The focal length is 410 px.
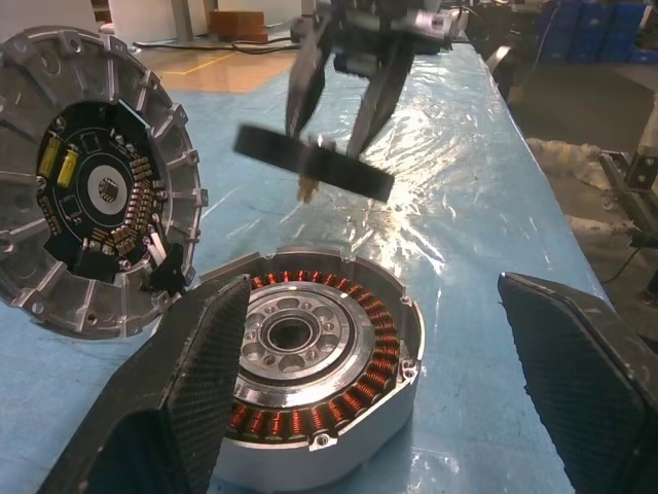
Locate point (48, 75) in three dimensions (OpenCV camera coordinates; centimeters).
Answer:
(-7.1, -4.6, 9.9)

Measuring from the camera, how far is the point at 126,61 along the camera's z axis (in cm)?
12.7

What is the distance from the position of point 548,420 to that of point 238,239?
0.633 ft

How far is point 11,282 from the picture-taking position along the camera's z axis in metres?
0.092

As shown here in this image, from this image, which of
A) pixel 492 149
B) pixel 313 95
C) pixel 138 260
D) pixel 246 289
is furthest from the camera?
pixel 492 149

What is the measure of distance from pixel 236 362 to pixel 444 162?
0.989 ft

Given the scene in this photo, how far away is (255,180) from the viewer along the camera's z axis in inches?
12.28

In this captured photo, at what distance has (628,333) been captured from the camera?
0.069 m

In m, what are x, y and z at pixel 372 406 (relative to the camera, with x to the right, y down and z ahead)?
(0.013, 0.045, 0.121)

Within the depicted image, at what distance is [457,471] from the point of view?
127 millimetres

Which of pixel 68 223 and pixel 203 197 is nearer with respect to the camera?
pixel 68 223

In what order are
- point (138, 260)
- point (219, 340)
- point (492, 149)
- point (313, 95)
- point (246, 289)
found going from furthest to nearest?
point (492, 149) → point (313, 95) → point (138, 260) → point (246, 289) → point (219, 340)

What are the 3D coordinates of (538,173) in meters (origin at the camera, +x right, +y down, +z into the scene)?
(0.173, -0.069, 0.332)

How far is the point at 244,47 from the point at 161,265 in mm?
920

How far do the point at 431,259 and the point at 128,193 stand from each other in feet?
0.518

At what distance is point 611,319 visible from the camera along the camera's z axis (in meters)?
0.073

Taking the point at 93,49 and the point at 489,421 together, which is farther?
the point at 489,421

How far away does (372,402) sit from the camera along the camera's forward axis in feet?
0.398

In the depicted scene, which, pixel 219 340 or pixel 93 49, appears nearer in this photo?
pixel 219 340

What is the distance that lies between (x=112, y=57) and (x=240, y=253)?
0.125m

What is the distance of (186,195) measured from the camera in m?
0.154

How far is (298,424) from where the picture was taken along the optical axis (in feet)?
0.374

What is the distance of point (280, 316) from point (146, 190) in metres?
0.065
